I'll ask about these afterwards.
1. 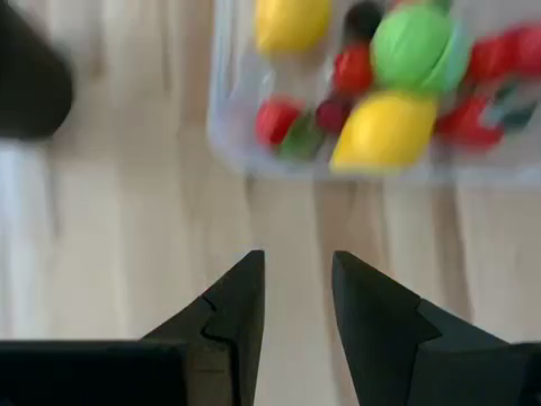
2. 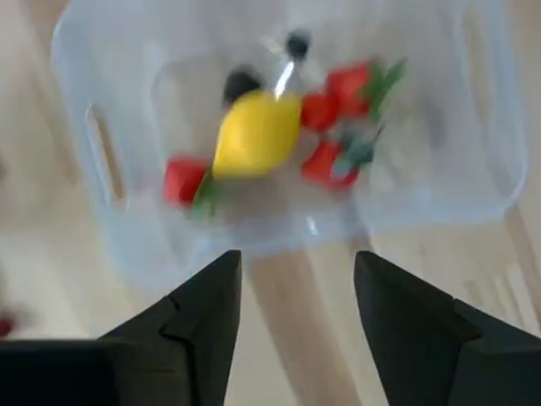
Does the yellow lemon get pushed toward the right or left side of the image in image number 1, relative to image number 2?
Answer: Right.
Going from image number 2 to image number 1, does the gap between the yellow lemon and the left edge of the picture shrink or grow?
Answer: Grow.
